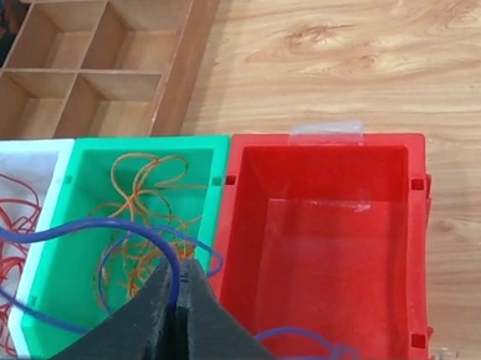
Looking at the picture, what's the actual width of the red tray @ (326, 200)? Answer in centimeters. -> 11.7 cm
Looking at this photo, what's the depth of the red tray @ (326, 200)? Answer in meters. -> 0.394 m
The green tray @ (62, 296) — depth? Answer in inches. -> 14.5 in
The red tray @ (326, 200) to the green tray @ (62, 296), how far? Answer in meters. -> 0.201 m
